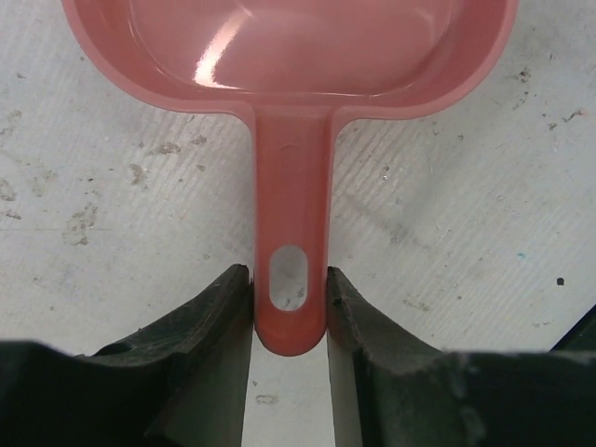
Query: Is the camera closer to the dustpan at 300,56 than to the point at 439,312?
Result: yes
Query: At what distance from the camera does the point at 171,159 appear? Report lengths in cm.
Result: 16.5cm
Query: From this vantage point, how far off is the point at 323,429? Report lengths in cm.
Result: 21.6cm
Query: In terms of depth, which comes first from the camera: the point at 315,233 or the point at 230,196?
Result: the point at 315,233
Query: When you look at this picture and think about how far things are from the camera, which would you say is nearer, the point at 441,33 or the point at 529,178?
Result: the point at 441,33
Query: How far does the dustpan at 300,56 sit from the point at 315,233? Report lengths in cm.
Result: 6.9cm
